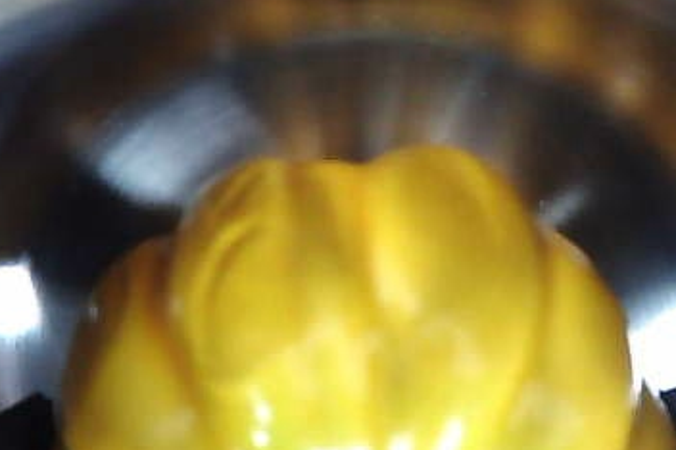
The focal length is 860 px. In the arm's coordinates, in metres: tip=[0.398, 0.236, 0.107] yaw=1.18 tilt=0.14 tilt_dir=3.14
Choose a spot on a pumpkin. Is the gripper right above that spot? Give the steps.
Pumpkin: at (369, 408)
Going straight down, the gripper lands at: (360, 421)
Gap right in the image ≈ 0.002 m
Gap up in the image ≈ 0.020 m
Image right, in the arm's axes = (cos(yaw), sin(yaw)) = (cos(1.18), sin(1.18)) = (0.381, 0.925)
Image up, in the arm's axes = (-sin(yaw), cos(yaw)) = (-0.925, 0.381)
Move = gap right * image right + gap up * image up = 0.002 * (0.381, 0.925) + 0.020 * (-0.925, 0.381) = (-0.018, 0.009) m
New position = tip + move = (0.398, 0.236) + (-0.018, 0.009) = (0.380, 0.245) m
Length of the move = sqrt((-0.018)^2 + 0.009^2) = 0.02012 m
Lined up (within 0.02 m)? 0.02012 >= 0.02, so no
